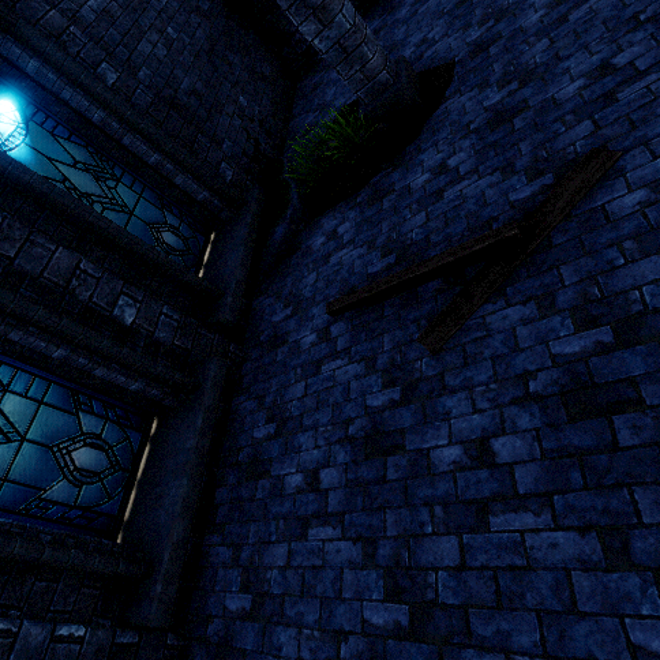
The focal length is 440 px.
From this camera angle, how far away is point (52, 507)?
3.80 meters

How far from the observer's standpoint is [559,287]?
3125 millimetres

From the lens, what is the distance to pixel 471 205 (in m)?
4.07

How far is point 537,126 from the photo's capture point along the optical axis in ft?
13.0

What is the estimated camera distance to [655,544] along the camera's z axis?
2.21 m

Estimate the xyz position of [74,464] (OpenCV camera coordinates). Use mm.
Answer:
(-2445, 1274, 4044)

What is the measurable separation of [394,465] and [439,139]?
3.57 m

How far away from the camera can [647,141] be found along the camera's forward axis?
320 centimetres

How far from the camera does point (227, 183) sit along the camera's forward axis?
6.51 metres

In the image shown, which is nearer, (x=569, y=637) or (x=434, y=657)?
(x=569, y=637)

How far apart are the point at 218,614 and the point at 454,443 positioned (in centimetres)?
258

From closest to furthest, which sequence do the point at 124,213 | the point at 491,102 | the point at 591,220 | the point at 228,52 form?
the point at 591,220 < the point at 491,102 < the point at 124,213 < the point at 228,52

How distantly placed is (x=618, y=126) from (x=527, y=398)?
224 centimetres

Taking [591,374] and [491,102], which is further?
[491,102]

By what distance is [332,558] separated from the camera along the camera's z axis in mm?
3330

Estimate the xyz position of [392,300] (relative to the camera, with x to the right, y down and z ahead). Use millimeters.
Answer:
(574, -287, 4189)

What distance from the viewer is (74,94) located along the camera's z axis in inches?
191

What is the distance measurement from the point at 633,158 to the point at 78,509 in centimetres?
537

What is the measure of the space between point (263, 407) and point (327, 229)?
2.40 metres

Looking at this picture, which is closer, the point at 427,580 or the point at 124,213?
the point at 427,580

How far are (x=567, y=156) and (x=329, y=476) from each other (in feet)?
10.7

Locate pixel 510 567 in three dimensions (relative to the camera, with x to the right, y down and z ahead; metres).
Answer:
(0.99, 1.31, 2.55)

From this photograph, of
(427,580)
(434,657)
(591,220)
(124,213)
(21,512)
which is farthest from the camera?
(124,213)
